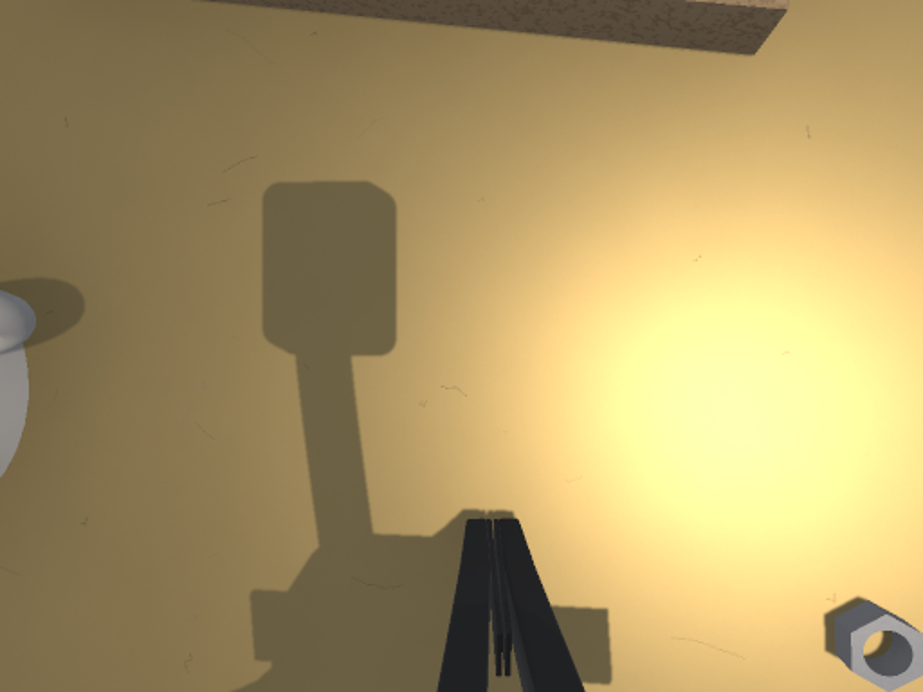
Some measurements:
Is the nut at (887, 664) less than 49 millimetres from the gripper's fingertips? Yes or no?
No
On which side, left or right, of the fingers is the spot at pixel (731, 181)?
Right
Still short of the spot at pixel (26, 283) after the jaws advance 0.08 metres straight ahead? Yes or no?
No
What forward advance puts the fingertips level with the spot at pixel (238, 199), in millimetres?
45 millimetres
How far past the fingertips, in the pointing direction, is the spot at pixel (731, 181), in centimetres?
2.7 centimetres
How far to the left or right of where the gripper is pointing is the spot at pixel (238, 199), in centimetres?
Left 7.0 centimetres
